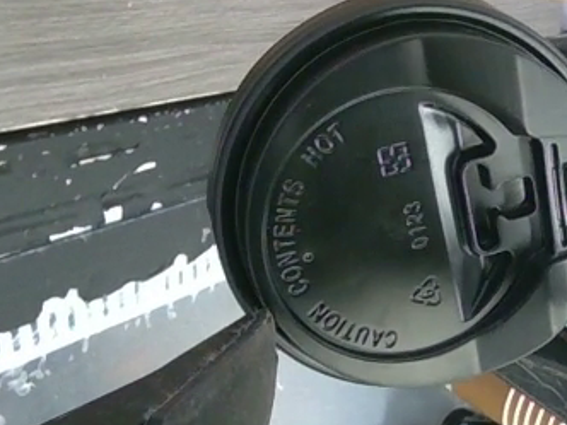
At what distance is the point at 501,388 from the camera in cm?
77.3

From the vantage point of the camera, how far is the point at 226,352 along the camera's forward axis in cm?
12.2

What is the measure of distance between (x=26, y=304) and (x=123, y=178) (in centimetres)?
8.8

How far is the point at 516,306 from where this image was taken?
0.515 feet

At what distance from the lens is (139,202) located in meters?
0.477

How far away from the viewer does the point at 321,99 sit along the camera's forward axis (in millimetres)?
144

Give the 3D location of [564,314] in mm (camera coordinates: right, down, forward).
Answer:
(64, 24, 161)

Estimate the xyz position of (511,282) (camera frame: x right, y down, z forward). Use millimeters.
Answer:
(50, 15, 156)

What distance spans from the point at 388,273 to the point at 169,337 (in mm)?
391

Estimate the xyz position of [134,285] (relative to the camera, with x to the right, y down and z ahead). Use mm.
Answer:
(-90, 47, 490)

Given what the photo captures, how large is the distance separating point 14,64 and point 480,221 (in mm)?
311

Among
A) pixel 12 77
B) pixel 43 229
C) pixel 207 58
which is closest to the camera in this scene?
pixel 12 77

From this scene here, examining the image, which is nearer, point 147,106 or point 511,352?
point 511,352

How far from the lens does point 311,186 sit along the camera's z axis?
0.490 ft

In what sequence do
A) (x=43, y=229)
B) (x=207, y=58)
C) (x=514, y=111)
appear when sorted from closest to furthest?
1. (x=514, y=111)
2. (x=43, y=229)
3. (x=207, y=58)

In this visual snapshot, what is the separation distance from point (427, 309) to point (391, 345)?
0.011m

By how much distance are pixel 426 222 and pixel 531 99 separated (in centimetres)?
3.3

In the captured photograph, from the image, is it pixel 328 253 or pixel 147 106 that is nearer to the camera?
pixel 328 253

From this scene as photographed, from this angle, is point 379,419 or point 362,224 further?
point 379,419

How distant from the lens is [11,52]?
39.9cm

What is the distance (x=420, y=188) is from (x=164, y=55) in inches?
13.21

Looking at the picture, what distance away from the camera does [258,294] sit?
15.6 centimetres

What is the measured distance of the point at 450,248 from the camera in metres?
0.152
